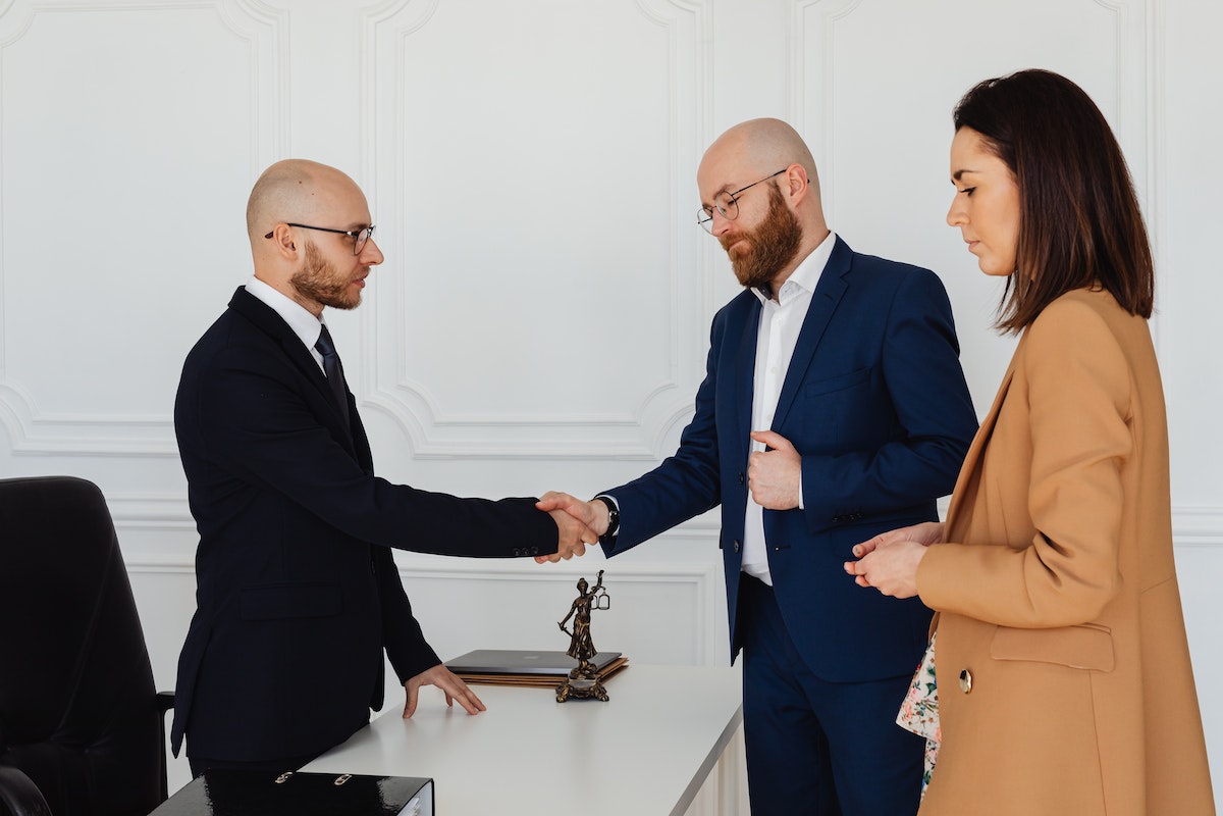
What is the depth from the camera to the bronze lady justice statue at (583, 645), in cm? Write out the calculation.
Edges: (583, 578), (582, 699)
True span parallel to the image plane ≈ 25.1 cm
Apparent span = sqrt((583 - 582)^2 + (699 - 578)^2) = 121 px
Focal length ≈ 1110 px
Distance = focal length * true span / apparent span = 1110 * 25.1 / 121 = 230.3 cm
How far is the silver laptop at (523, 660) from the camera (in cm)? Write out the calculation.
Edges: (448, 660), (609, 665)
True span parallel to the image plane ≈ 36.0 cm
Apparent span = sqrt((609 - 448)^2 + (665 - 660)^2) = 161 px
Distance = focal length * true span / apparent span = 1110 * 36.0 / 161 = 248.2 cm
